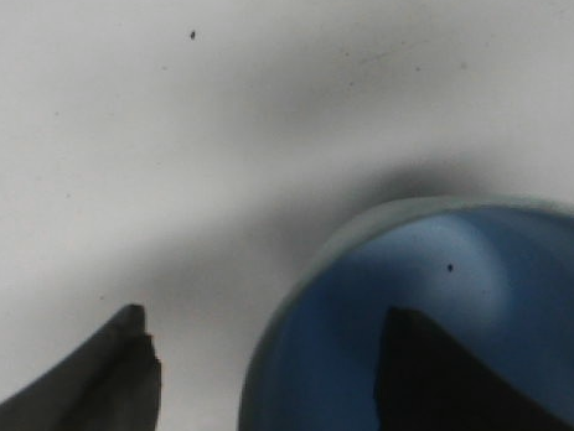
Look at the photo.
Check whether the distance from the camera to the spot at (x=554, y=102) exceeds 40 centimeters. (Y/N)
N
